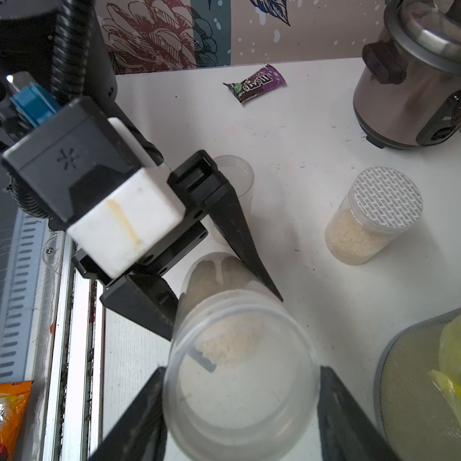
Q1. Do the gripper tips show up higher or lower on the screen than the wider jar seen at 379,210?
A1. lower

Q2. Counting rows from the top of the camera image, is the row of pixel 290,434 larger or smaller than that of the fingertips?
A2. larger

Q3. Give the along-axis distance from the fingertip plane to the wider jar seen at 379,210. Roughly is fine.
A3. about 227 mm

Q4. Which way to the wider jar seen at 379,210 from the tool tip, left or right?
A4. right

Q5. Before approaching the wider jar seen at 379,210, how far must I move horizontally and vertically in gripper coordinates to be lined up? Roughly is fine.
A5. right 158 mm and down 30 mm

